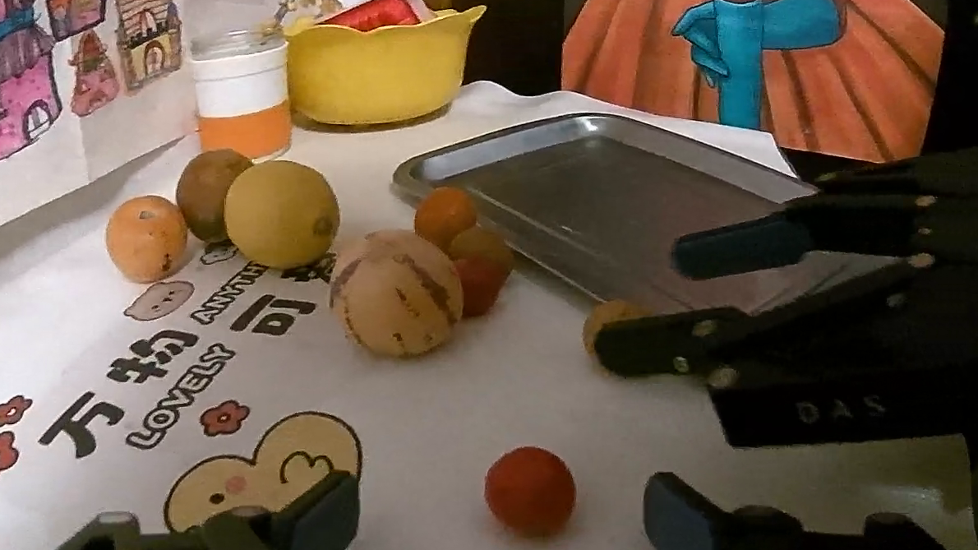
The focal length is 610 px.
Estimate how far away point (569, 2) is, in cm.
77.5
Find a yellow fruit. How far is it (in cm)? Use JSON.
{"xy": [283, 210], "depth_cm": 27.0}
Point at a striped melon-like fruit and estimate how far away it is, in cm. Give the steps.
Position in the image: (397, 293)
Edges: (330, 293), (462, 293)
Size in the image = 462 - 330 = 132 px
Actual size ≈ 4.9 cm
Distance = focal length * actual size / size in the image = 610 * 4.9 / 132 = 22.6 cm
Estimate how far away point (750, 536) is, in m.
0.09
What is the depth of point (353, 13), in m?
0.49
